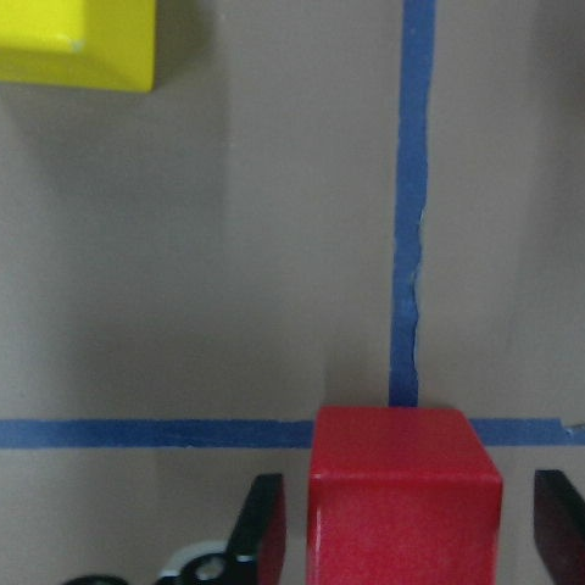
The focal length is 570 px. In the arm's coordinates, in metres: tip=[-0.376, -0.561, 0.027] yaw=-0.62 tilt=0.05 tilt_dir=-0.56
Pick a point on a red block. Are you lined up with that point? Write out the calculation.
Red block: at (406, 484)
Spot straight below the gripper: (406, 497)
Error right in the picture ≈ -0.002 m
Error up in the picture ≈ 0.012 m
Picture right, in the arm's axes = (cos(yaw), sin(yaw)) = (cos(-0.62), sin(-0.62)) = (0.814, -0.581)
Picture up, in the arm's axes = (-sin(yaw), cos(yaw)) = (0.581, 0.814)
Move = error right × picture right + error up × picture up = -0.002 × (0.814, -0.581) + 0.012 × (0.581, 0.814) = (0.005, 0.011) m
Goal = tip + move = (-0.376, -0.561) + (0.005, 0.011) = (-0.371, -0.550) m
Length of the move = √(0.005² + 0.011²) = 0.012 m
Lined up (within 0.02 m)? 0.012 < 0.02, so yes
